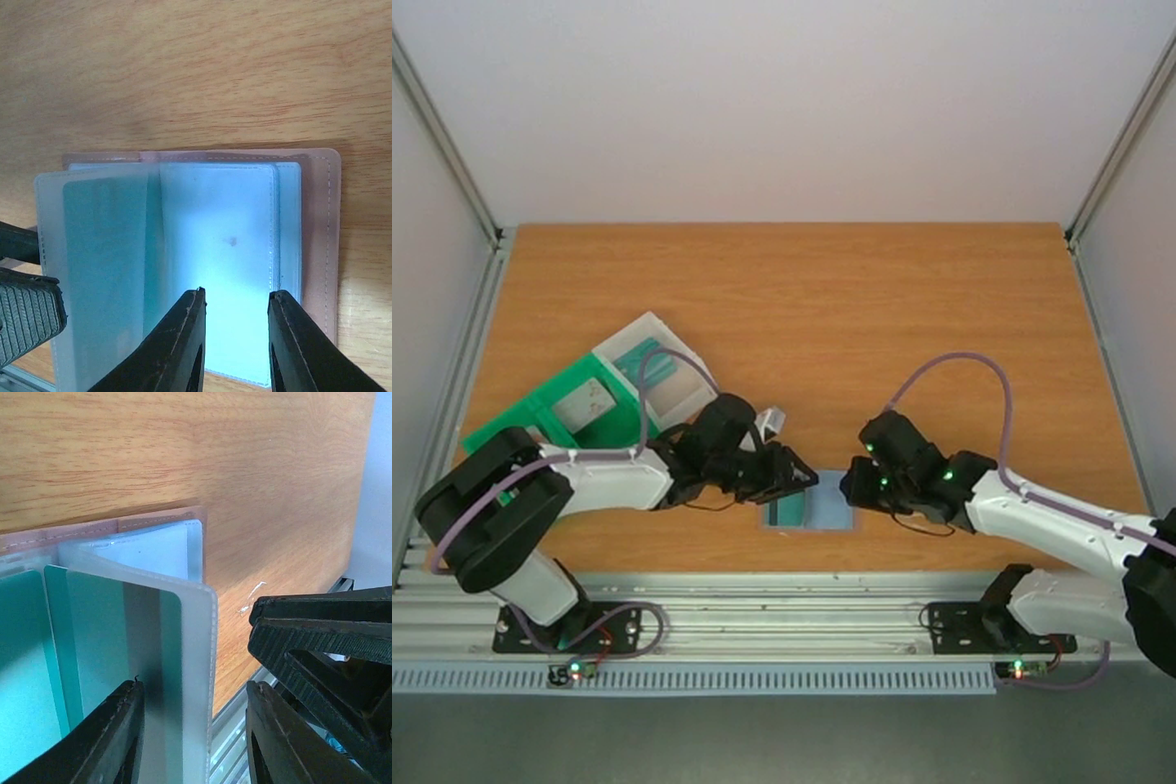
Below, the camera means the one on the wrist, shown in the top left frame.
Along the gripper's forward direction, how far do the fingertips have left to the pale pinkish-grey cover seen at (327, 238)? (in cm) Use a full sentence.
The forward distance from the fingertips along the tool axis to the pale pinkish-grey cover seen at (327, 238) is 3.6 cm.

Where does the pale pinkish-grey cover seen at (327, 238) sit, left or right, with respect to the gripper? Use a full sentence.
To grasp the pale pinkish-grey cover seen at (327, 238), the jaws have to slide right.

